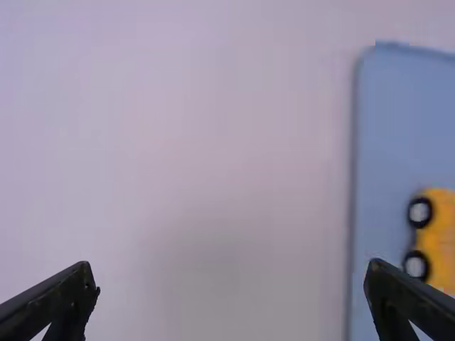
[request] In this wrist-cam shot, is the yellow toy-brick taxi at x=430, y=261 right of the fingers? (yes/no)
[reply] yes
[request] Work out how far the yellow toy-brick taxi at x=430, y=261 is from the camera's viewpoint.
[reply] 231 millimeters
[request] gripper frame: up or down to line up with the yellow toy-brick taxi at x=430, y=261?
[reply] down
